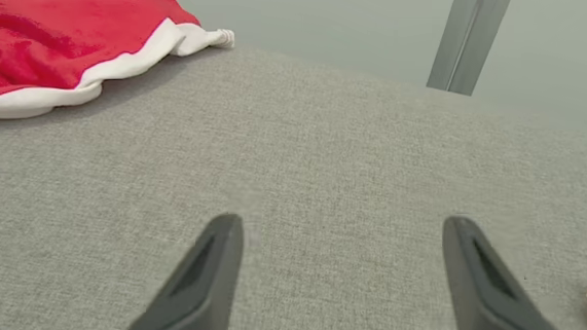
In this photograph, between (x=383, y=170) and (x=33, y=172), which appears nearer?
(x=33, y=172)

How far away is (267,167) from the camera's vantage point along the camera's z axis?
0.957 ft

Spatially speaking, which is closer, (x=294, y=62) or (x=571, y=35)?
(x=294, y=62)

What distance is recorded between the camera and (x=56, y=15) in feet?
1.142

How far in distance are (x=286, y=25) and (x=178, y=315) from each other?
712 millimetres

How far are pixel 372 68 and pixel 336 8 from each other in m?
0.101

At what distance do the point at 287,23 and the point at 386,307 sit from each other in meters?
0.599

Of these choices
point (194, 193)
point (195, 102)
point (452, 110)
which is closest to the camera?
point (194, 193)

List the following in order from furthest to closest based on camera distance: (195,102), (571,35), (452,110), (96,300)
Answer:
1. (571,35)
2. (452,110)
3. (195,102)
4. (96,300)

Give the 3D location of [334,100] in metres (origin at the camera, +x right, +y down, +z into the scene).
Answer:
(0.031, -0.049, 0.381)

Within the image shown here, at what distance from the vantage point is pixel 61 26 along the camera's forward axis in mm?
343

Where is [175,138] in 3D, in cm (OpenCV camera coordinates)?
(-7.0, -1.6, 30.4)

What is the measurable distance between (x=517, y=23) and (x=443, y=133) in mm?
430

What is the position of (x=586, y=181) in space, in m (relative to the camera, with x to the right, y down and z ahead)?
(0.202, 0.011, 0.334)

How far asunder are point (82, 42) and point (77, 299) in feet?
0.626

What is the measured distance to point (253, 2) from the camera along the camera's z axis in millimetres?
744

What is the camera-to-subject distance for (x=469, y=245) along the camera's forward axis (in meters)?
0.093

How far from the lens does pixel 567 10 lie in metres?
0.678

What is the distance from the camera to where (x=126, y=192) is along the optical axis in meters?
0.260

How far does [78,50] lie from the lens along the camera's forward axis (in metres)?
0.333

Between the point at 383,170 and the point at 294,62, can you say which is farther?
the point at 294,62

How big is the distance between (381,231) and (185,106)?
0.522 feet

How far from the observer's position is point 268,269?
0.228 m
